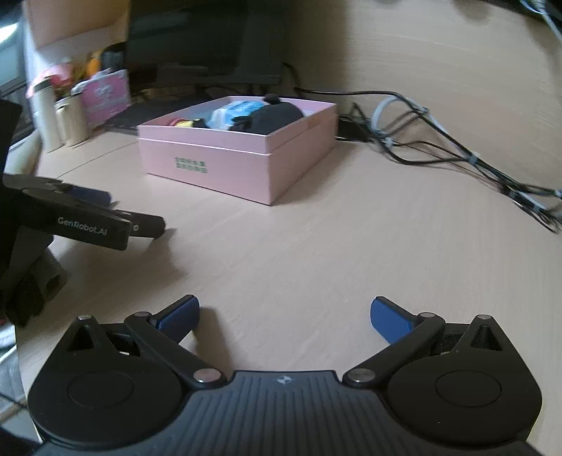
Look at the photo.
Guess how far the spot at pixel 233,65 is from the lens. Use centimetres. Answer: It's roughly 40.4 cm from the lens.
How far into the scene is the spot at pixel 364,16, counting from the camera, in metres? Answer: Looks like 0.319 m.
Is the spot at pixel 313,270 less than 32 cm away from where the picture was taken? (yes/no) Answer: Yes.
